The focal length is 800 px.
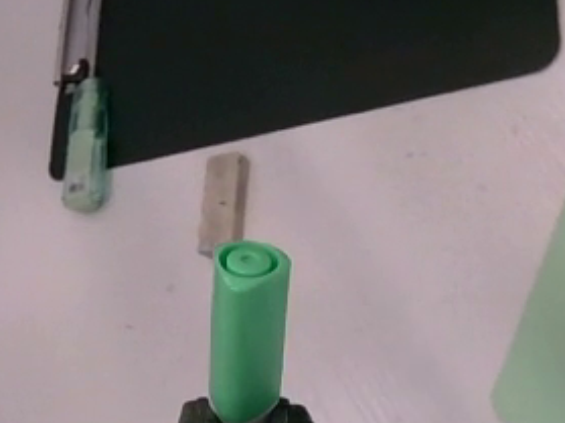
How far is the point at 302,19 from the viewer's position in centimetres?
44.3

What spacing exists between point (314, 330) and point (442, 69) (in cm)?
13.8

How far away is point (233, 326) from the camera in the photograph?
0.120 metres

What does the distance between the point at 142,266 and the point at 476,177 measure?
7.41 inches

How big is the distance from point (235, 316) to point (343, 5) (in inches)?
13.35

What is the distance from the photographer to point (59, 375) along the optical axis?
17.54 inches

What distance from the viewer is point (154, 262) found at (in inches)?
17.24

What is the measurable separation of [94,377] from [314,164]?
0.168 metres

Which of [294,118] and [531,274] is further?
[294,118]

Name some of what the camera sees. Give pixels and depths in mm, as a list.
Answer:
- cap [248,328]: 120 mm

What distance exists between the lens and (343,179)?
0.398 metres

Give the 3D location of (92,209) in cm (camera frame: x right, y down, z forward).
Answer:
(-11.2, -0.1, 46.9)

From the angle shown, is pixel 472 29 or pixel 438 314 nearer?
pixel 438 314

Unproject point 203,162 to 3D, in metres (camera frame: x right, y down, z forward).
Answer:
(-0.044, -0.026, 0.445)

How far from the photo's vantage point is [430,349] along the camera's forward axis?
347mm

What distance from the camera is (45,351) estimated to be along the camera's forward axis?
0.457 m

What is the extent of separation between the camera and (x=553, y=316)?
0.327m

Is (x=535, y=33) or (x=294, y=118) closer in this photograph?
(x=535, y=33)
